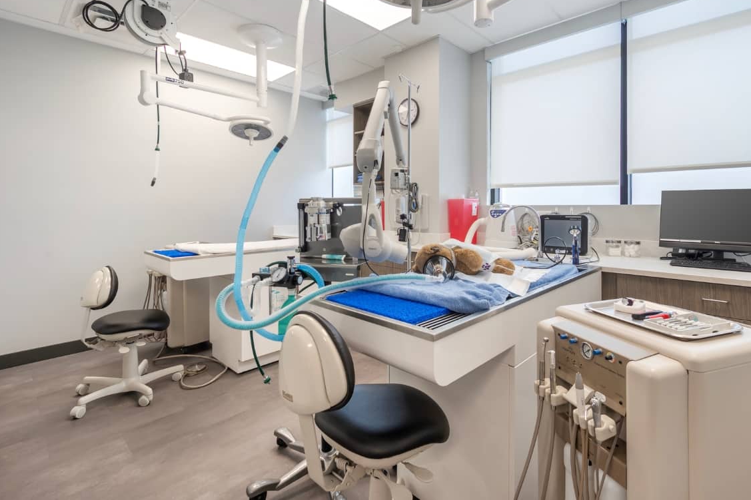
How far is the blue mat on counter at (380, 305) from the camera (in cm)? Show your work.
Endpoints: (332, 295), (438, 318)
Real size ≈ 32.2 cm
Apparent size = √((438 - 332)² + (318 - 295)²) = 108 px
Focal length ≈ 360 px
Distance from the camera = focal length × real size / apparent size = 360 × 32.2 / 108 = 107.3 cm
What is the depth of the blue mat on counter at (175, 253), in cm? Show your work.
Endpoints: (152, 252), (198, 254)
Real size ≈ 31.4 cm
Apparent size = √((198 - 152)² + (254 - 252)²) = 46 px
Distance from the camera = focal length × real size / apparent size = 360 × 31.4 / 46 = 245.7 cm
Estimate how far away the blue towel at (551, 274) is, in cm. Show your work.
Endpoints: (529, 285), (580, 269)
Real size ≈ 23.9 cm
Apparent size = √((580 - 529)² + (285 - 269)²) = 53 px
Distance from the camera = focal length × real size / apparent size = 360 × 23.9 / 53 = 162.3 cm
